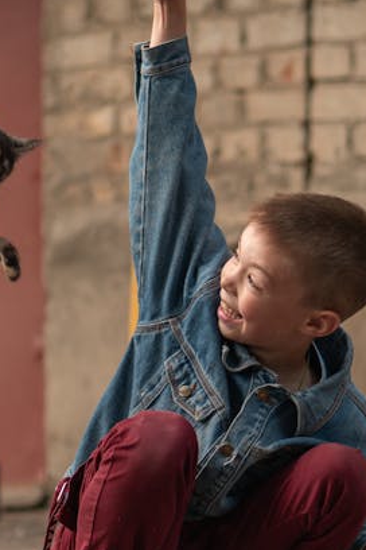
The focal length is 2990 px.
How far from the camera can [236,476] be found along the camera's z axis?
5.32 metres

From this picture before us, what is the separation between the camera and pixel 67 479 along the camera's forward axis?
5.29 metres

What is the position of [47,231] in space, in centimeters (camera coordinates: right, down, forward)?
(-69, -22, 1535)

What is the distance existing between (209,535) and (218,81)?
9.37 m

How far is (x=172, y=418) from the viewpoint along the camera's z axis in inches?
198

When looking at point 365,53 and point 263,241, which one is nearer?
point 263,241

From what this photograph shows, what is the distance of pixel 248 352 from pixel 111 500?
50 centimetres

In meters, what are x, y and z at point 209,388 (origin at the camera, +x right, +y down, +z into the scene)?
(0.05, 0.20, 5.30)

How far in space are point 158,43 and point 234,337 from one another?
0.58 meters

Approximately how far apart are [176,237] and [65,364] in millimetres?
9701

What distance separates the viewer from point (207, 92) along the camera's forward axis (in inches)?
582

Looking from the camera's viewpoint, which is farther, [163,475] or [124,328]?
[124,328]

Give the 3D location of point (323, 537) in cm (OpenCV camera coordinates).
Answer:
(25, 46, 529)

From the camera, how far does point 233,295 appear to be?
529 cm

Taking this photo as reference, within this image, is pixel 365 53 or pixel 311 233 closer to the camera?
pixel 311 233

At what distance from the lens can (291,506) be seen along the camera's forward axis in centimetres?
525

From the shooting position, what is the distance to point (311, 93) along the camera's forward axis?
14391 millimetres

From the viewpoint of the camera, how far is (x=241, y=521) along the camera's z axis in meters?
5.40

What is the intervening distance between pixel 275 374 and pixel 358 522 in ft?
1.06

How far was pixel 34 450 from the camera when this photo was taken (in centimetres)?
1568

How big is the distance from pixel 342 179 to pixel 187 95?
28.6 feet
